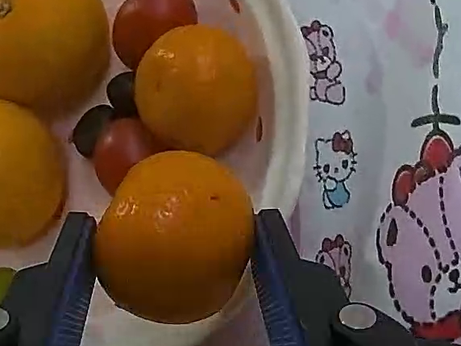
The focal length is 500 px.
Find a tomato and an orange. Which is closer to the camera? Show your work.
Tomato: at (155, 8), depth ~ 18.5 cm
Orange: at (173, 238), depth ~ 10.3 cm
Comparison: 10.3 < 18.5
Closer to the camera: orange
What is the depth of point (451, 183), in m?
0.12
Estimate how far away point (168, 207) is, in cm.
10.5
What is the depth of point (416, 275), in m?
0.12
